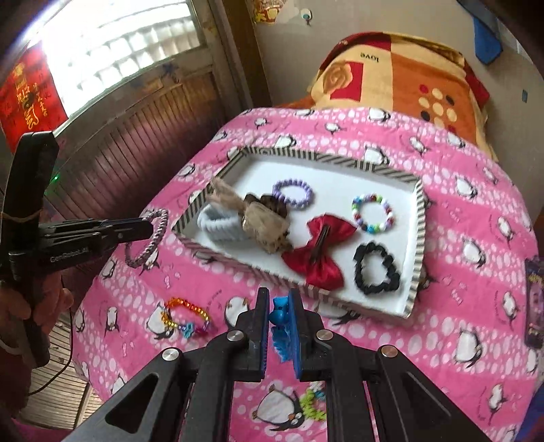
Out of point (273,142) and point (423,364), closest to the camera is point (423,364).
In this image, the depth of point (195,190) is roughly 39.4 centimeters.
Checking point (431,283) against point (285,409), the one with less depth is point (285,409).
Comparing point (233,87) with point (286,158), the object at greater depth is point (233,87).
